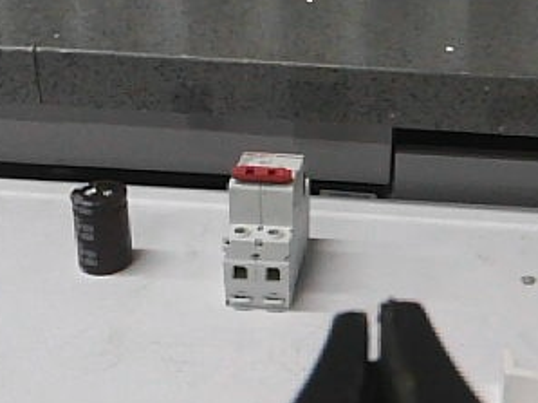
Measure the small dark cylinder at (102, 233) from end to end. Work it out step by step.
Actual span: about 5.2 cm
Edge pixels: (97, 181), (107, 272)
Span in pixels = sqrt((107 - 97)^2 + (272 - 181)^2) = 92 px
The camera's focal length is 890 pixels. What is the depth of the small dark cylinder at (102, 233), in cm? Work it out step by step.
Distance from the camera = focal length * actual span / span in pixels = 890 * 5.2 / 92 = 50.3 cm
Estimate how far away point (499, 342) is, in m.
0.46
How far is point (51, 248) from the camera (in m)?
0.53
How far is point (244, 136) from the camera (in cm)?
59.1
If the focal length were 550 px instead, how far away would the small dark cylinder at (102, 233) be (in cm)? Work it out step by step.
Distance from the camera = focal length * actual span / span in pixels = 550 * 5.2 / 92 = 31.1 cm
